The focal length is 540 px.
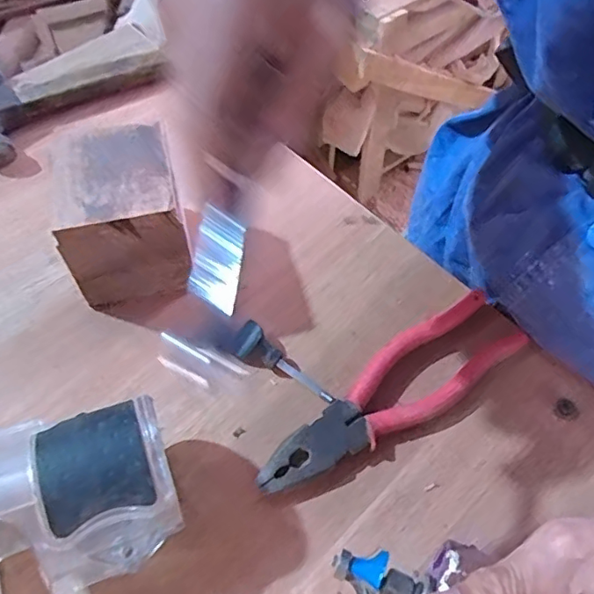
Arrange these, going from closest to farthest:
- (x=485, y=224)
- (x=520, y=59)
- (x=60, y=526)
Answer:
(x=60, y=526), (x=520, y=59), (x=485, y=224)

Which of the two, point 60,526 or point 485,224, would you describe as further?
point 485,224

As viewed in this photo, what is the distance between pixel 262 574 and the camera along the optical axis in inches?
11.32

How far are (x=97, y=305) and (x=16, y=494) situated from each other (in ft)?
0.497

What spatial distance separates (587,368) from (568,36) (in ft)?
0.650

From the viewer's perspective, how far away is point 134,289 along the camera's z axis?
36.1cm

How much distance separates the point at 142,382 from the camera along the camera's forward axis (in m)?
0.340

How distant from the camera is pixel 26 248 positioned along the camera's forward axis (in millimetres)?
389

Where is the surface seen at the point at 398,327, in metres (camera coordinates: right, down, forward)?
(0.070, 0.021, 0.370)

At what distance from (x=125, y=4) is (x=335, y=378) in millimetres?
1647

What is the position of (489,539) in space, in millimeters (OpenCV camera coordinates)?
(107, 135, 300)

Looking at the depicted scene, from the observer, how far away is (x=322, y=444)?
31.3 cm

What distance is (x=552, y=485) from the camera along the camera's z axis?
316mm

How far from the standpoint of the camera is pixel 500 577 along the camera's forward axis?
0.196m

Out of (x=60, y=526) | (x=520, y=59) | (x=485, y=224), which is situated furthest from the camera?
(x=485, y=224)

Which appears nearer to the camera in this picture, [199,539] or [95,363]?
[199,539]

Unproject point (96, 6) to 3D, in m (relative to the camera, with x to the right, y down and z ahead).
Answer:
(-0.675, -0.976, 1.815)

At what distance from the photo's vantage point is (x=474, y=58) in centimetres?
151.3

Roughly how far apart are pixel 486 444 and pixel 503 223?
0.445ft

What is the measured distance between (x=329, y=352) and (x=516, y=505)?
141 mm

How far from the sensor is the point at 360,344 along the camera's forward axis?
36.1 cm

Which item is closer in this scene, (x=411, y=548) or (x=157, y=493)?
(x=157, y=493)

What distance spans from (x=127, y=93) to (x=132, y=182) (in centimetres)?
20.0
